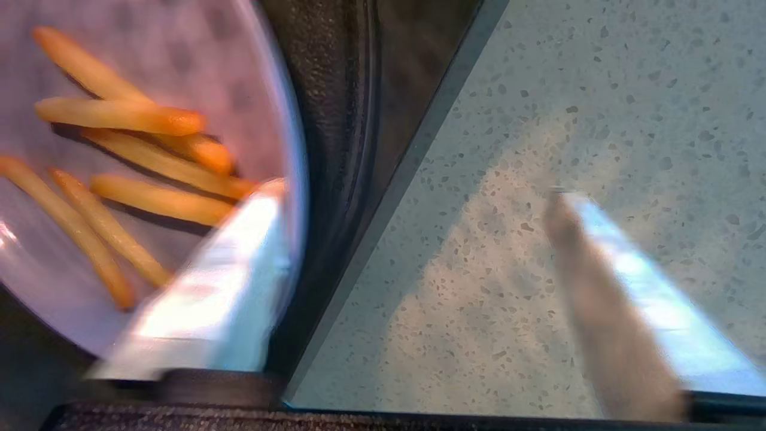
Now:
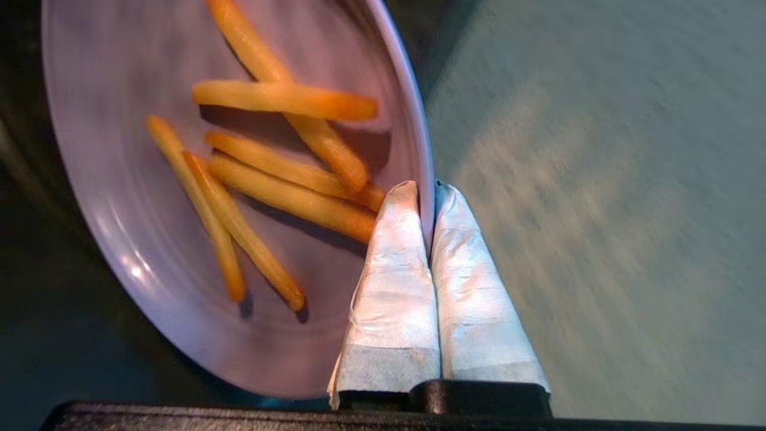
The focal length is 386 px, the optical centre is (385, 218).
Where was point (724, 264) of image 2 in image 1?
out of view
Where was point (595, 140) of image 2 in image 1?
[637, 178]
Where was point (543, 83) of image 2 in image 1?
[576, 110]
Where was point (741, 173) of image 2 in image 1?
out of view
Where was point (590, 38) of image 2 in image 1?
[635, 57]
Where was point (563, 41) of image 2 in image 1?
[601, 60]
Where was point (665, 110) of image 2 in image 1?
[724, 145]
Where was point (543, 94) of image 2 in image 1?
[574, 123]
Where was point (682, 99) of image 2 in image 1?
[747, 132]
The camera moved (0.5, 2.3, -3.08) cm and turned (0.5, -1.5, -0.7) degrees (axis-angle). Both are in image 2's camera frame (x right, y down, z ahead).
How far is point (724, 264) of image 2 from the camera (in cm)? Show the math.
In image 1: out of view, so can't triangulate
Depth ≈ 17.4 cm
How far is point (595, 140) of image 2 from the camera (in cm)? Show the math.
In image 1: (637, 178)
Lens distortion: small
Corrected for the turn = (637, 178) rotated by (-0.5, 1.5, 0.7) degrees = (652, 184)
Shift in x = 652 − 595 = 57 px
Pixels from centre = 652 − 385 = 267 px
Depth = (focal length × move right − pixels from centre × move ahead) / shift = (386 × 0.5 − 267 × (-3.08)) / 57 = (193 − (-822.36)) / 57 = 1015.36 / 57 = 17.8 cm
